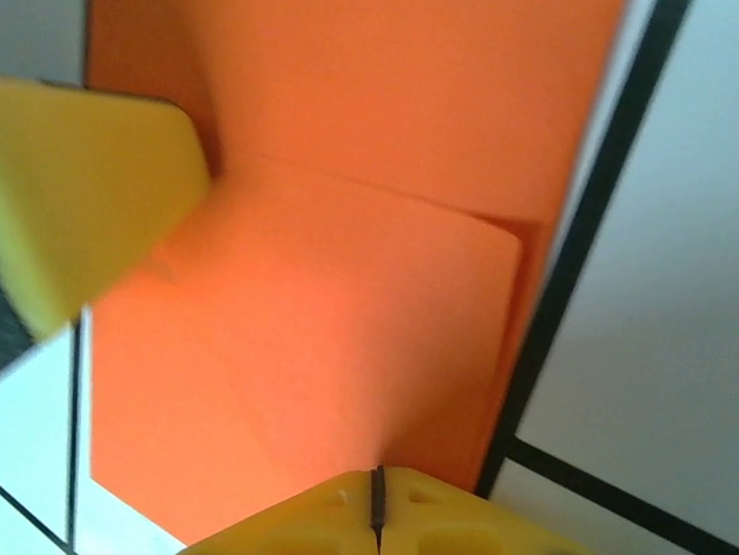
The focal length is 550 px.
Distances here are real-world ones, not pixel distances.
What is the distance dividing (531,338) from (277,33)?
0.061m

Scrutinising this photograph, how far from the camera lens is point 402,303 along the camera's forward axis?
0.085m

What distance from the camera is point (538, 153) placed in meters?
0.072

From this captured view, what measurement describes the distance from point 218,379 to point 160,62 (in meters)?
0.061

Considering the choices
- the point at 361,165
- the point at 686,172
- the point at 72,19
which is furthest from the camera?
the point at 72,19

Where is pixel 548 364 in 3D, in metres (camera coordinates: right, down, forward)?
(0.025, 0.012, 0.076)

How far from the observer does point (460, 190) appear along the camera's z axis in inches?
3.06

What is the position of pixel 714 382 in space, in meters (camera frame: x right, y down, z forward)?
(0.043, 0.013, 0.067)

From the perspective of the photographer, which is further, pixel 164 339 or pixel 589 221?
pixel 164 339

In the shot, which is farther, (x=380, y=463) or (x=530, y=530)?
(x=380, y=463)

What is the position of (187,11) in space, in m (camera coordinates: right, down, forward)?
(-0.031, -0.046, 0.095)

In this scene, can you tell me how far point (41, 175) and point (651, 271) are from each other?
78 millimetres

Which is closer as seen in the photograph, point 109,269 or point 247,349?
point 109,269

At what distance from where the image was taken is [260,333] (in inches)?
3.99

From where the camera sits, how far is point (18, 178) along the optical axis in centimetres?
6.7

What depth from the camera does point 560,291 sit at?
0.074 m

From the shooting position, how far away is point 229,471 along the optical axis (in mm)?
113

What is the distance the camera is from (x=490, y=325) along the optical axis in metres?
0.079

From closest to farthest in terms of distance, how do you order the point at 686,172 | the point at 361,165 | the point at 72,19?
the point at 686,172
the point at 361,165
the point at 72,19

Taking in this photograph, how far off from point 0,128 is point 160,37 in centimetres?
4.3

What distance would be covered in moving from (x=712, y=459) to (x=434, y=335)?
0.131 ft

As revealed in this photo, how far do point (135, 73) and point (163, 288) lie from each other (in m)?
0.042

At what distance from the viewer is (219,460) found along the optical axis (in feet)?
0.375
